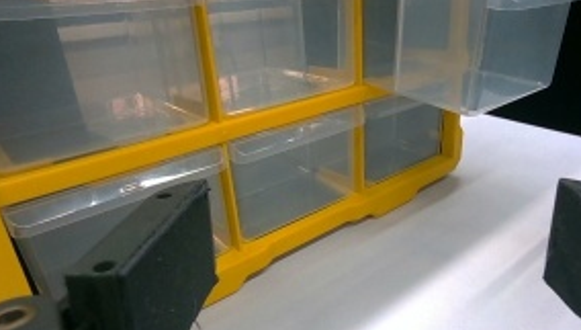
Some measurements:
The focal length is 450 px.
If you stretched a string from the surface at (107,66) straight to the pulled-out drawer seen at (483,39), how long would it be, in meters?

0.209 m

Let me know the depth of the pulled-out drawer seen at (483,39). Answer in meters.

0.253 m

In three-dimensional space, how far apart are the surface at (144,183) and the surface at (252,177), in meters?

0.078 m

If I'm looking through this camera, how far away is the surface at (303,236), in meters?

0.344 m

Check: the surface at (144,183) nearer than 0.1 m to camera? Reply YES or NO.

NO

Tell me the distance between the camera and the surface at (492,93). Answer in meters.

0.276 m

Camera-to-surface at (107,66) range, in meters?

0.239 m

